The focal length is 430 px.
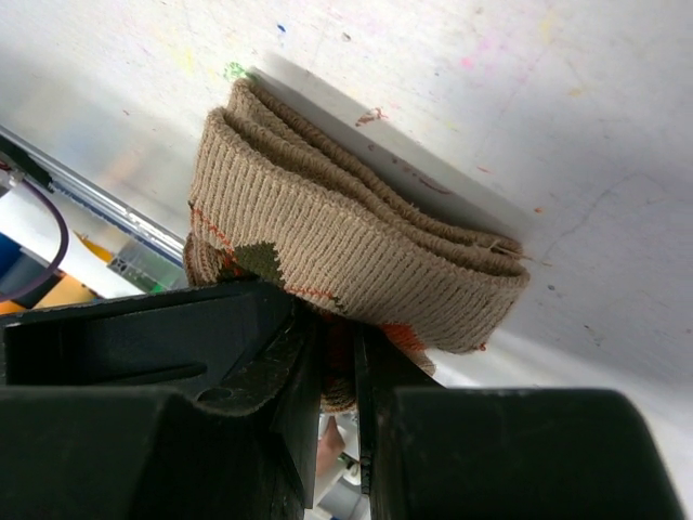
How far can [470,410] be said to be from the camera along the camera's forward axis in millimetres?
33

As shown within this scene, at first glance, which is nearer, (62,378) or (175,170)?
(62,378)

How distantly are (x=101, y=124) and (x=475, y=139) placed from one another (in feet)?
0.533

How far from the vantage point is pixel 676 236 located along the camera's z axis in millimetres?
63

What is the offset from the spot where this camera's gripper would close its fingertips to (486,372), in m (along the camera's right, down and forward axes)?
(0.060, 0.029, 0.028)

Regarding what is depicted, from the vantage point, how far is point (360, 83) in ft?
0.235

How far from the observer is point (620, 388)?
0.391 feet

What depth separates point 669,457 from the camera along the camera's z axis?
0.146 m

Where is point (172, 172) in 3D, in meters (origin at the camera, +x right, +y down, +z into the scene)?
(-0.075, -0.035, 0.174)

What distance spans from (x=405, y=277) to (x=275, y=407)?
41mm

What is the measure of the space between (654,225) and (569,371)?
80 mm

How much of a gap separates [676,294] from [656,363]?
3.3 centimetres

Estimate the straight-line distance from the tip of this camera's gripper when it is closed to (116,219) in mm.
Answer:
297

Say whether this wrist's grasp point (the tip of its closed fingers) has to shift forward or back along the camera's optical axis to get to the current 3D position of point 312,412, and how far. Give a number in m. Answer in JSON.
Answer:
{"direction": "back", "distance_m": 0.043}

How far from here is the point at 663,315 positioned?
8.1 cm

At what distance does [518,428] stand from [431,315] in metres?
0.068

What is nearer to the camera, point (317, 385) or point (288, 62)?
point (288, 62)

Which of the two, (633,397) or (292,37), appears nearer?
(292,37)

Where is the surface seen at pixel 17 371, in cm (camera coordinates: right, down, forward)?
(-9.3, 3.1, 11.6)

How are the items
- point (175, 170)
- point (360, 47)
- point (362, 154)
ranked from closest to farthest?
point (360, 47), point (362, 154), point (175, 170)

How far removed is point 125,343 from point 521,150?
0.116 metres

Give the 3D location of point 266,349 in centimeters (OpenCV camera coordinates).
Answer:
(-2.1, 2.1, 10.0)

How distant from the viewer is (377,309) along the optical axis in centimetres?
10.3

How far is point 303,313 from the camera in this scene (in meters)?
0.126

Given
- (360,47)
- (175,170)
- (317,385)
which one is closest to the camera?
(360,47)

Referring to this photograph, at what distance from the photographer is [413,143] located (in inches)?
3.05

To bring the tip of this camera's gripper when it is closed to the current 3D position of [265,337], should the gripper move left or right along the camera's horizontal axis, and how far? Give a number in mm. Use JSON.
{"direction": "left", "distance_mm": 20}
